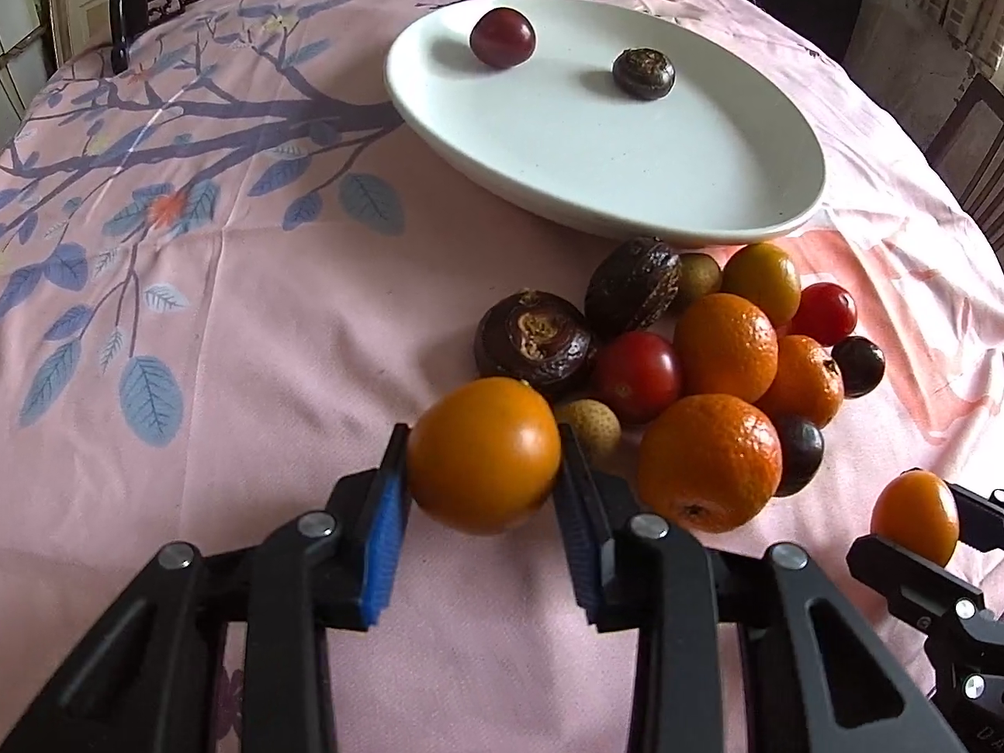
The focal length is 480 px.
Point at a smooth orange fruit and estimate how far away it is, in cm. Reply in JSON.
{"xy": [484, 455], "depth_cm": 9.6}
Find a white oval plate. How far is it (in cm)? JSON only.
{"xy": [713, 185], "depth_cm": 22.5}
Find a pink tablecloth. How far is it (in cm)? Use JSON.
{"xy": [209, 327], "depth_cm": 16.6}
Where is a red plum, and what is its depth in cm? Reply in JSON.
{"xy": [503, 36], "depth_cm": 25.1}
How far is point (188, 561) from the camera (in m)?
0.064
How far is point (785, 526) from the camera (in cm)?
13.4
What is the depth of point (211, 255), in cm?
18.7
